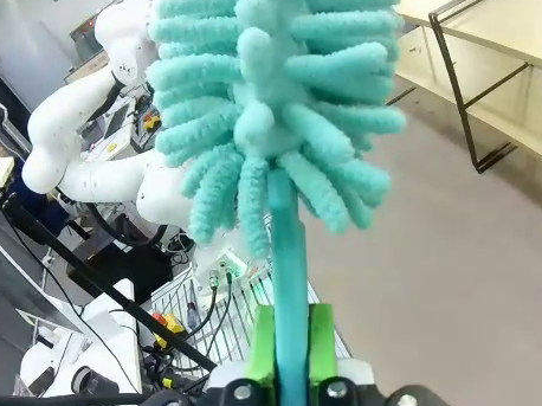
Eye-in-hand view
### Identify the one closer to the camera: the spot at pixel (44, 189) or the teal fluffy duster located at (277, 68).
the teal fluffy duster located at (277, 68)

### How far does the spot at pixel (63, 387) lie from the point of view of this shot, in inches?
41.9 inches

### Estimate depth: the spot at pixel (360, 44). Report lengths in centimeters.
10.0 centimeters

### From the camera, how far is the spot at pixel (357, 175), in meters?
0.105 meters

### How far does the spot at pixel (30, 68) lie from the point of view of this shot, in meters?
5.312 meters

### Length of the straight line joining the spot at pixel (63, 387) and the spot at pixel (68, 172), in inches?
24.4 inches

